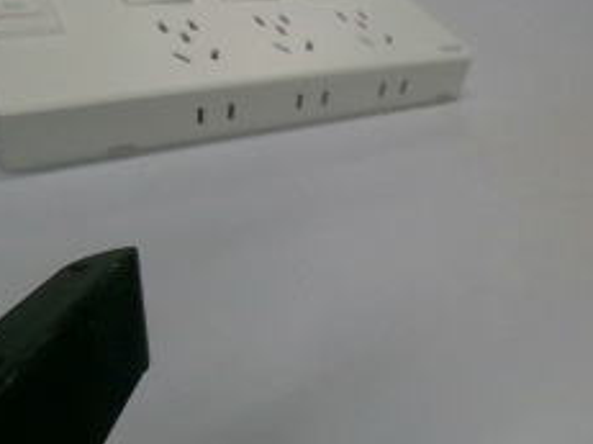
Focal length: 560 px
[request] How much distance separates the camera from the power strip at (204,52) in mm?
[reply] 225 mm
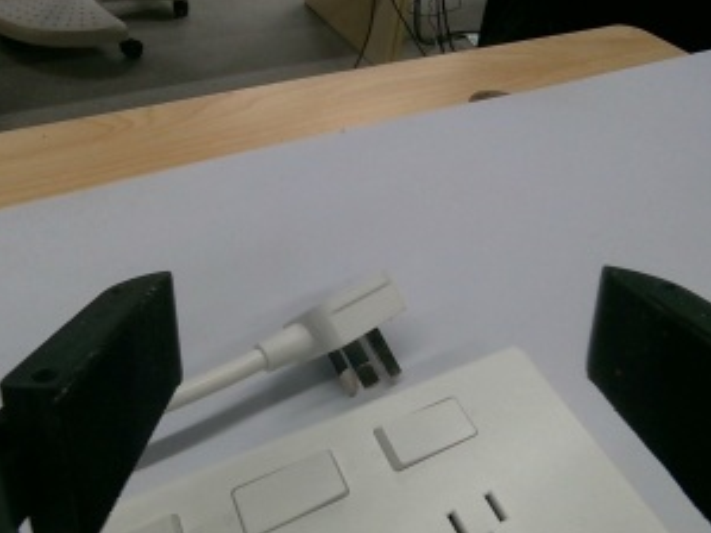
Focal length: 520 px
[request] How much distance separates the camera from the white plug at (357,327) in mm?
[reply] 172 mm
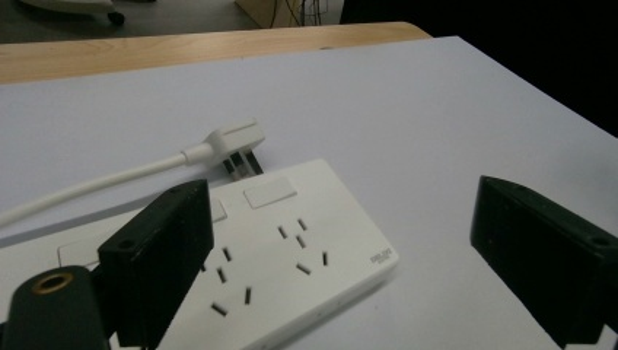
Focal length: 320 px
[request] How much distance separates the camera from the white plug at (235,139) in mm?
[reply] 197 mm
